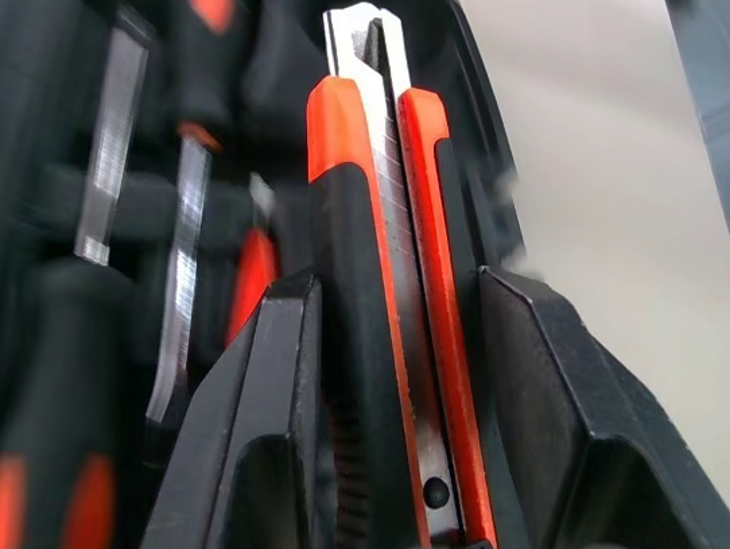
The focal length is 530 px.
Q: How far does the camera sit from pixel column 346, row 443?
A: Close to 0.083 meters.
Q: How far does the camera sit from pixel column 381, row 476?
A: Close to 0.078 meters.
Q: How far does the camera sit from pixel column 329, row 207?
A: Close to 0.092 meters.
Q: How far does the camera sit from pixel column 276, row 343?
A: Close to 0.070 meters.
